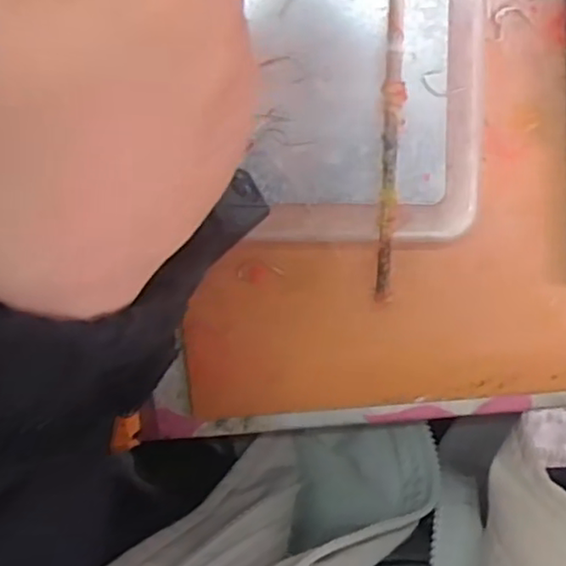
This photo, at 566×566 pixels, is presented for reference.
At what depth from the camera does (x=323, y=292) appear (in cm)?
23.6

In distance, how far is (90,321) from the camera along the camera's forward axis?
126 millimetres

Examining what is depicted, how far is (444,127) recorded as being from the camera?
0.722 ft

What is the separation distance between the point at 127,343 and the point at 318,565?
0.389 ft

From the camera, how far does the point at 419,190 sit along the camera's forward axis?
226 mm

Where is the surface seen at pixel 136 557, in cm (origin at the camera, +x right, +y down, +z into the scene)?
(-5.3, 10.2, 27.1)

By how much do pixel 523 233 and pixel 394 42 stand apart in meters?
0.08

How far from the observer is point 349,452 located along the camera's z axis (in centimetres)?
32.8

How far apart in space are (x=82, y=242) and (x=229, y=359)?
6.03 inches

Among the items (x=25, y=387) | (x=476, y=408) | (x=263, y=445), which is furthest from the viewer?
(x=263, y=445)

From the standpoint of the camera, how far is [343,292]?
0.769 feet

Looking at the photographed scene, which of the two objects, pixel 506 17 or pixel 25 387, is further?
pixel 506 17

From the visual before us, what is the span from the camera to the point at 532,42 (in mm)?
212

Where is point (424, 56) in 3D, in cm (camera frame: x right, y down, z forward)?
(4.8, -7.7, 21.5)

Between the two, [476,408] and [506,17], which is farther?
[476,408]

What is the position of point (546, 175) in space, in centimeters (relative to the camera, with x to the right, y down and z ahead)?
(9.3, -3.8, 22.0)

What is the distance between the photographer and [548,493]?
0.23m

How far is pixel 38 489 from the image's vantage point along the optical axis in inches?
6.71

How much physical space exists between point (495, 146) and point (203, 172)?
0.468 ft

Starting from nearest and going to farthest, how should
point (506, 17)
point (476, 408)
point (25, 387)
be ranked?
point (25, 387)
point (506, 17)
point (476, 408)

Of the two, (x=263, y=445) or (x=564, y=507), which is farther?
(x=263, y=445)

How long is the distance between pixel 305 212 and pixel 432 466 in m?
0.13

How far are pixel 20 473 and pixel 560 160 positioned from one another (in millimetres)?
184
